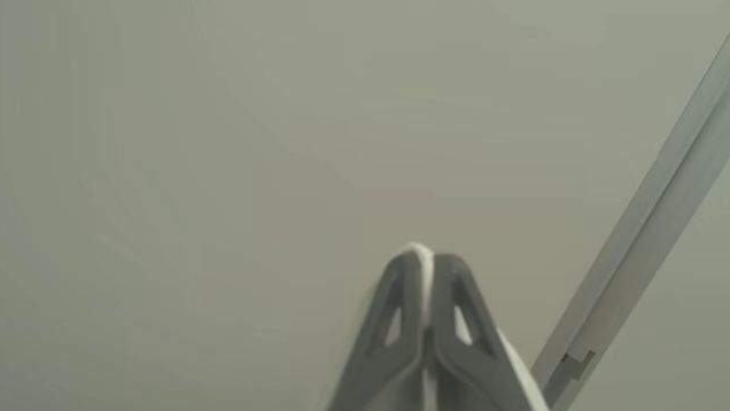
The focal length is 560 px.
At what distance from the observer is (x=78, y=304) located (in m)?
0.438

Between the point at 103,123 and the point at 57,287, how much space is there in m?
0.129

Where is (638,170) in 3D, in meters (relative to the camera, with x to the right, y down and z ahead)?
(0.239, -0.031, 0.470)

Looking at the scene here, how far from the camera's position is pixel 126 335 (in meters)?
0.452

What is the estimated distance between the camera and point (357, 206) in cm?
44.2

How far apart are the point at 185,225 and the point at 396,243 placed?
15.9 cm

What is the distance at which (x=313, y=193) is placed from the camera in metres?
0.435

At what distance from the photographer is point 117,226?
1.388 ft

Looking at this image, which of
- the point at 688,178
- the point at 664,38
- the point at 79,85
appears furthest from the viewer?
the point at 688,178

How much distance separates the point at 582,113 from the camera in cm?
44.4

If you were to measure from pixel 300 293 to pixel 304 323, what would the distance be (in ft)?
0.091

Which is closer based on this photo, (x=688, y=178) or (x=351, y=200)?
(x=351, y=200)

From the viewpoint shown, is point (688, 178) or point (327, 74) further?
point (688, 178)

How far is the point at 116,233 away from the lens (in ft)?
1.394

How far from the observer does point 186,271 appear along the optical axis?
0.442 meters

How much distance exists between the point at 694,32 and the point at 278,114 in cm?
33.6

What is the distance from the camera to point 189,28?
1.264 ft

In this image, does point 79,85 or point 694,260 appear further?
point 694,260

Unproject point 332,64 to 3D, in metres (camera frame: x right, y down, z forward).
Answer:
(-0.022, -0.098, 0.405)

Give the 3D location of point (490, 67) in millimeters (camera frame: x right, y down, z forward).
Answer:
(94, -104, 420)

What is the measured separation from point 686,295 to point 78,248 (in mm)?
540

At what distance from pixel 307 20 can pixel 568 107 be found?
211 millimetres

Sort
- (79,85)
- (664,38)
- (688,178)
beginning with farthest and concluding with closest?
(688,178), (664,38), (79,85)
